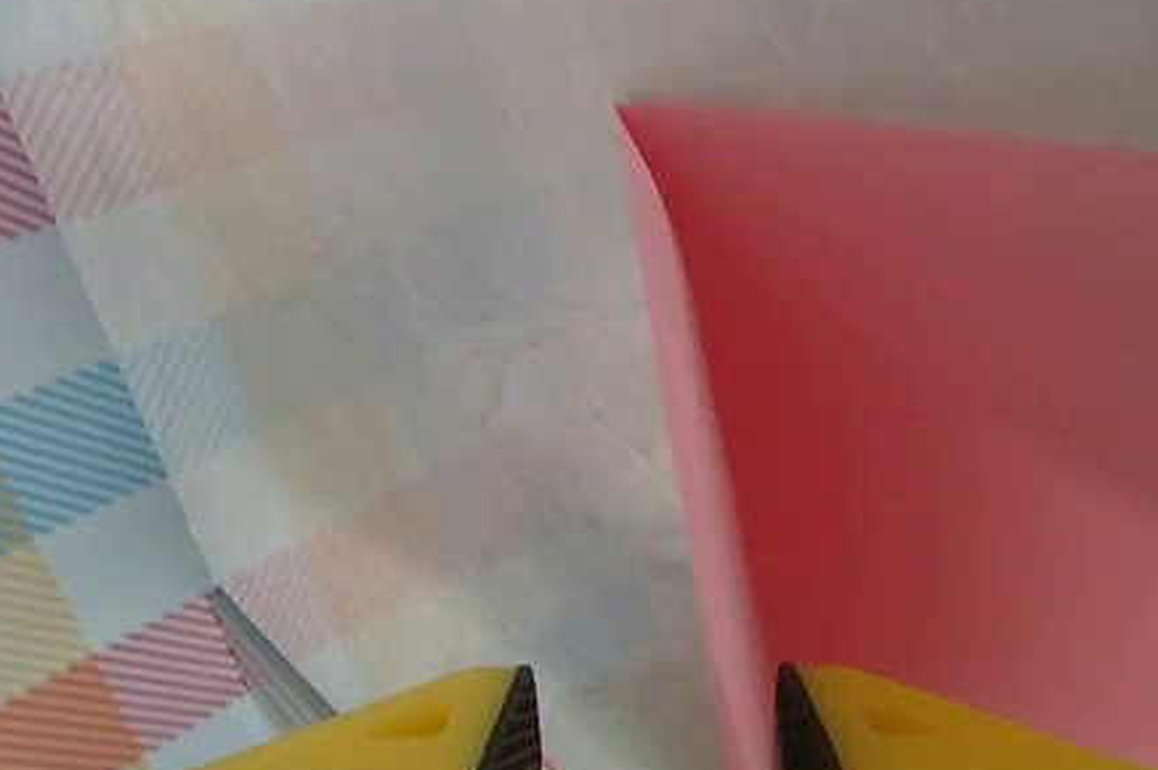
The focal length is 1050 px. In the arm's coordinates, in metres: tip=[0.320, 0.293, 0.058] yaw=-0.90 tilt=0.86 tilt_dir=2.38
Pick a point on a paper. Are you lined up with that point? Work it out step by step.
Paper: at (1076, 431)
Where the gripper would land, going straight down: (964, 483)
Error right in the image ≈ 0.010 m
Error up in the image ≈ 0.014 m
Image right, in the arm's axes = (cos(yaw), sin(yaw)) = (cos(-0.90), sin(-0.90)) = (0.622, -0.783)
Image up, in the arm's axes = (-sin(yaw), cos(yaw)) = (0.783, 0.622)
Move = error right · image right + error up · image up = 0.010 · (0.622, -0.783) + 0.014 · (0.783, 0.622) = (0.017, 0.001) m
New position = tip + move = (0.320, 0.293) + (0.017, 0.001) = (0.337, 0.294) m
Distance to move = √(0.017² + 0.001²) = 0.017 m
Lined up (within 0.02 m)? 0.017 < 0.02, so yes
